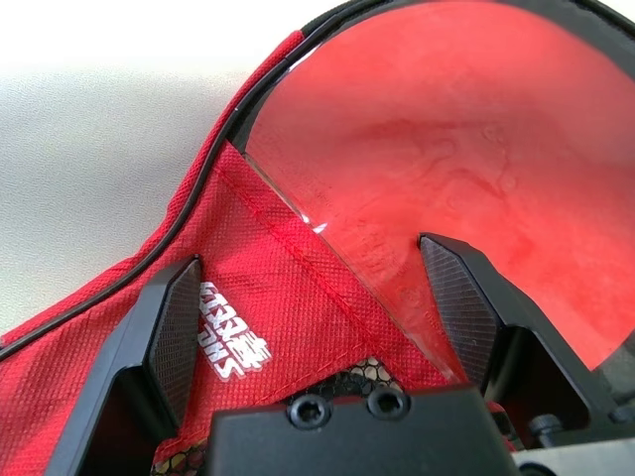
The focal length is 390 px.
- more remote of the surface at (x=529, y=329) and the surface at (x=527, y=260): the surface at (x=527, y=260)
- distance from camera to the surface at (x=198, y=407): 108mm
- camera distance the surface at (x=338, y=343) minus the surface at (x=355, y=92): -22mm
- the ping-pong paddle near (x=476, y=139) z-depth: 132mm
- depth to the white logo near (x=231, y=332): 116mm
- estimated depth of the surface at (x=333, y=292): 116mm
